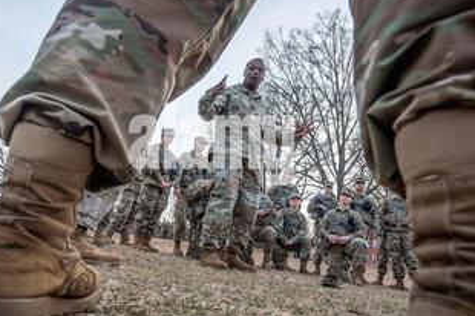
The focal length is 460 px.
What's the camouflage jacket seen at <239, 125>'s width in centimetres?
63
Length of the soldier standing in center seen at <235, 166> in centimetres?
190
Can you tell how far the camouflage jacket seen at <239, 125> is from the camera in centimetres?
412
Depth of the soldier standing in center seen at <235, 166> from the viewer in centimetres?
402
